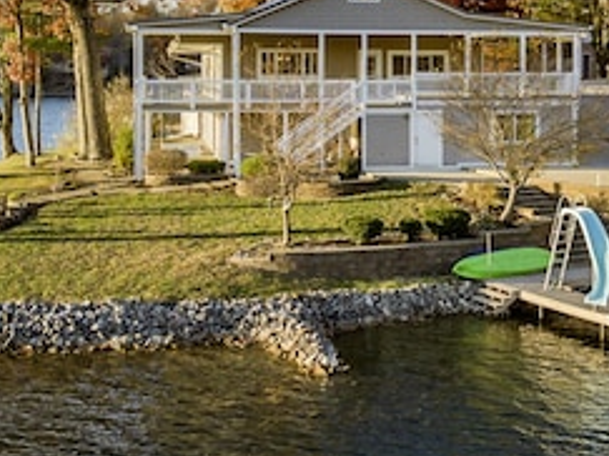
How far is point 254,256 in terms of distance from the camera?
2377 cm

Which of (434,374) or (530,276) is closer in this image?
(434,374)

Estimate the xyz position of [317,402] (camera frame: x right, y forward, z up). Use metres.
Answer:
(0.22, 17.47, -2.72)

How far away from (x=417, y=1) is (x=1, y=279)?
17.1 meters

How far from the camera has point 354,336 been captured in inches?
837

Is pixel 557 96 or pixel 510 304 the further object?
pixel 557 96

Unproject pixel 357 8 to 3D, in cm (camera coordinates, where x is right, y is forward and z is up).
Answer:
(167, 3383, 698)

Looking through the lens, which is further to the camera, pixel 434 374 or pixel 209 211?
pixel 209 211

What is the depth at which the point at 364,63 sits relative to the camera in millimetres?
33397

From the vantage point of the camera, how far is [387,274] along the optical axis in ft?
79.2

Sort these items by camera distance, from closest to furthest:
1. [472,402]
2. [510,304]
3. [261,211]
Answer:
[472,402], [510,304], [261,211]

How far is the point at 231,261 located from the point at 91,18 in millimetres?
17130

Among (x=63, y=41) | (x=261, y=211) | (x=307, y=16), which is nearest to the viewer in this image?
(x=261, y=211)

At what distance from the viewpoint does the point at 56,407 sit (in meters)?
17.4

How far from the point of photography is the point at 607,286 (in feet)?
68.9

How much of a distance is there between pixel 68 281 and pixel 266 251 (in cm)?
423

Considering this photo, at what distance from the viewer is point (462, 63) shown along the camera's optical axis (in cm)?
3920

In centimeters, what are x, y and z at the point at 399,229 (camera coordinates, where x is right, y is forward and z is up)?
(225, 2546, -2)

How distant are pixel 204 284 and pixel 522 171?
367 inches

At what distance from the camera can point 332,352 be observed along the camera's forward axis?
19441mm

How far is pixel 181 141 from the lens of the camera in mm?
43603

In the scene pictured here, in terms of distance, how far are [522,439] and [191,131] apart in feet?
104

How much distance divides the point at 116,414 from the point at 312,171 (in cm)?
1372
